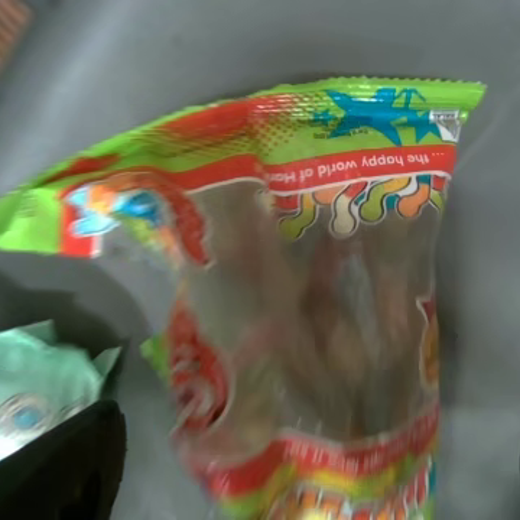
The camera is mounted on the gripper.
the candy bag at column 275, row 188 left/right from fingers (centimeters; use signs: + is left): 1.1
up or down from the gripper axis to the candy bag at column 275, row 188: up
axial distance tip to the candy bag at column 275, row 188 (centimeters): 6.4
